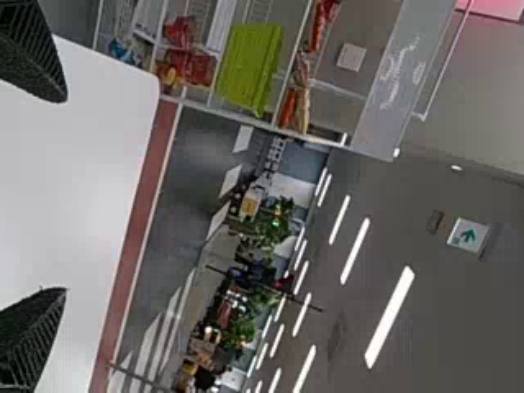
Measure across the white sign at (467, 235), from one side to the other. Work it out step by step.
Real size ≈ 21.9 cm
Edge pixels: (463, 248), (472, 222)
Size in pixels = √((472 - 463)² + (248 - 222)²) = 28 px
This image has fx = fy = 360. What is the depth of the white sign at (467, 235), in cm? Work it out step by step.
Depth = focal length · real size / size in pixels = 360 · 21.9 / 28 = 281.6 cm
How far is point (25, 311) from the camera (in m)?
0.17
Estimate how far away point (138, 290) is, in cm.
374.0
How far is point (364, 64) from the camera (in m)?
1.90
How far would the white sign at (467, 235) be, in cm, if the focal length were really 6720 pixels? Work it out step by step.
Depth = focal length · real size / size in pixels = 6720 · 21.9 / 28 = 5256.0 cm
